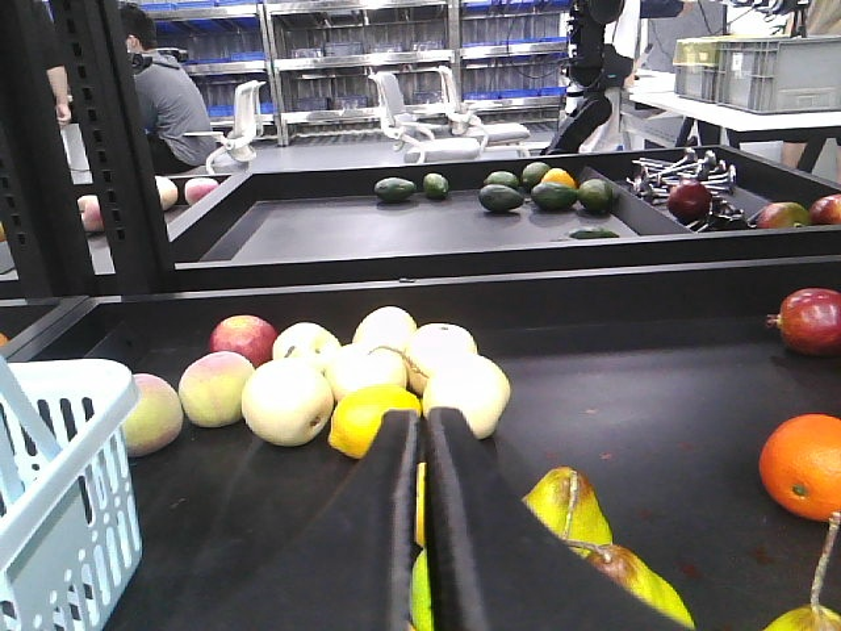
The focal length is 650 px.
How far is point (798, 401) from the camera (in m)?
0.652
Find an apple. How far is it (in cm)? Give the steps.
Location: (287, 397)
Edges: (255, 433), (318, 371)
Size in the image = √((318 - 255)² + (433 - 371)²) = 88 px
True size ≈ 8.1 cm
Depth = focal length × true size / size in the image = 650 × 8.1 / 88 = 59.8 cm
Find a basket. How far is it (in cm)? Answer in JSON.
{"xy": [68, 518], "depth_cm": 38.4}
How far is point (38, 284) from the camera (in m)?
0.878
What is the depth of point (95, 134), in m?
0.799
